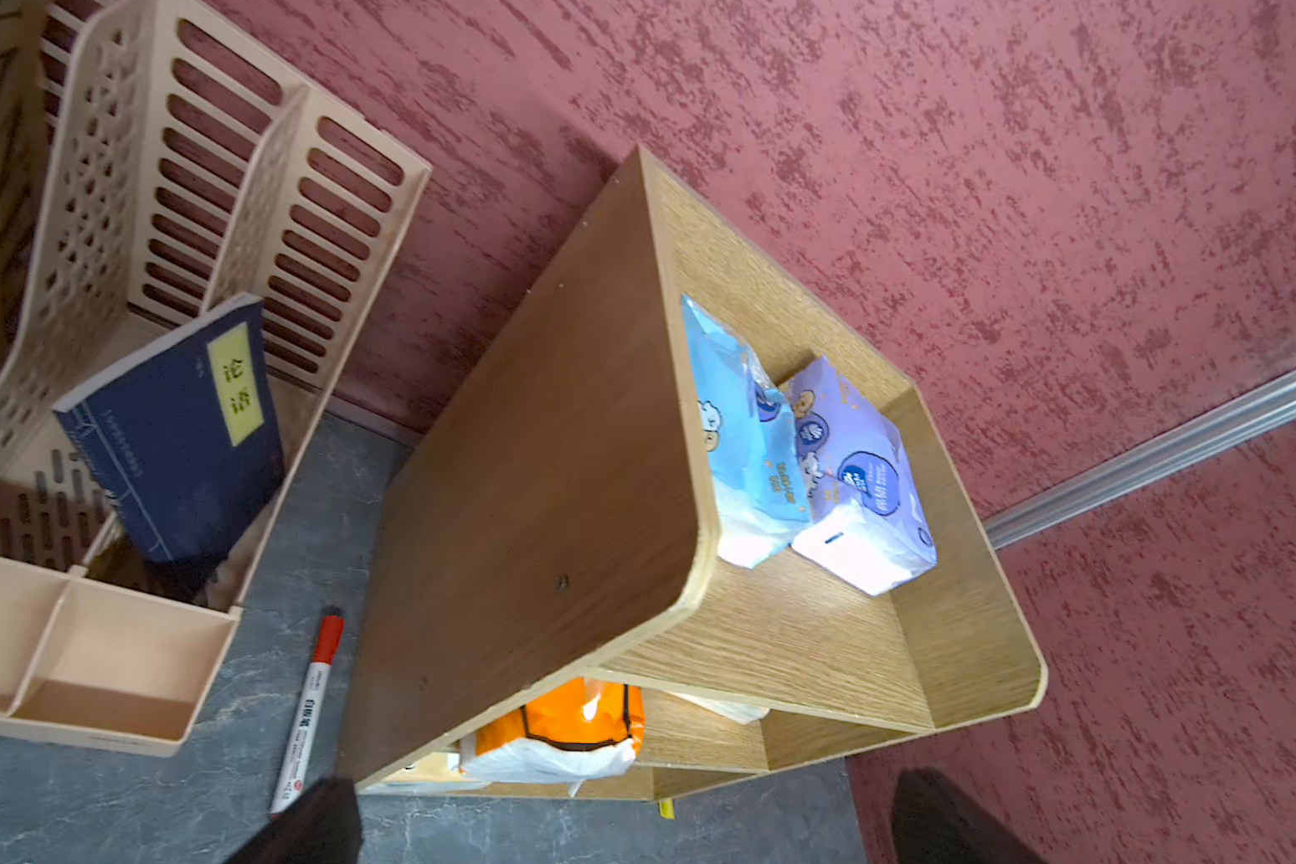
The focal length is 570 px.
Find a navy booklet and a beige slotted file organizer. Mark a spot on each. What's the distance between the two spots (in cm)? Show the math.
Navy booklet: at (167, 420), depth ≈ 35.1 cm
Beige slotted file organizer: at (61, 637), depth ≈ 34.2 cm
Difference across the image ≈ 13.7 cm
Depth difference = 35.1 - 34.2 = 0.9 cm
Distance = √(difference across the image² + depth difference²) = √(13.7² + 0.9²) = 13.7 cm
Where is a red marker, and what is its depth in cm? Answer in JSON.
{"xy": [301, 738], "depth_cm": 41.8}
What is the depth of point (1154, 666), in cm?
67.2
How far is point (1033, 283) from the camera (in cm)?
52.6
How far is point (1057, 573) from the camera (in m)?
0.78
